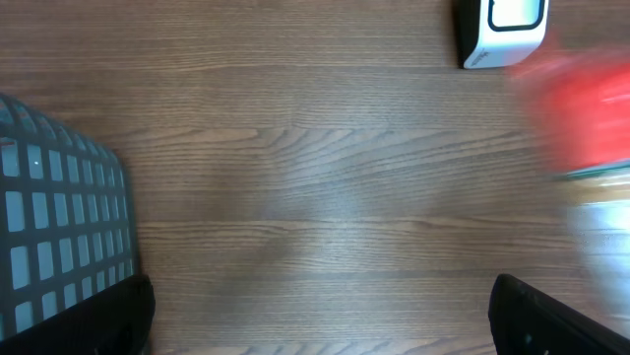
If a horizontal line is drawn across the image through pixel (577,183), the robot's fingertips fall below it.
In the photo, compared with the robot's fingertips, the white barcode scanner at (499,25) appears higher.
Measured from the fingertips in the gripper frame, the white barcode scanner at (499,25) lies 8.9 in to the right, 2.8 in up and 14.5 in forward.
